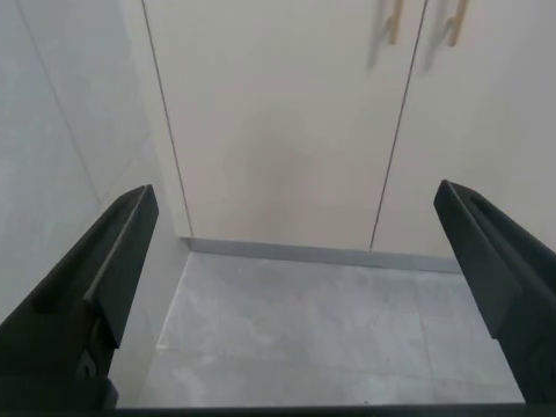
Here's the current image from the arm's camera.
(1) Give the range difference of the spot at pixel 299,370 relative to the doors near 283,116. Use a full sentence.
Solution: Subtracting the depth of the doors near 283,116 from that of the spot at pixel 299,370 gives 10.6 cm.
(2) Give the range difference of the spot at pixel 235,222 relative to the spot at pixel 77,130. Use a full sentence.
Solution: Subtracting the depth of the spot at pixel 77,130 from that of the spot at pixel 235,222 gives 33.7 cm.
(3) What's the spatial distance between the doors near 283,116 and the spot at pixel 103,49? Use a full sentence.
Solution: The Euclidean distance from the doors near 283,116 to the spot at pixel 103,49 measures 28.6 cm.
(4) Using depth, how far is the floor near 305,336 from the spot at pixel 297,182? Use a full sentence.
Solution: From the floor near 305,336 to the spot at pixel 297,182 it is 33.1 cm.
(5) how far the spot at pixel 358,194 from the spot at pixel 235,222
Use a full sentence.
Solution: The vector from the spot at pixel 358,194 to the spot at pixel 235,222 has a length of 26.4 cm.
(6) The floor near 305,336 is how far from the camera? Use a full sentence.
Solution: The range from the camera to the floor near 305,336 is 79.8 cm.
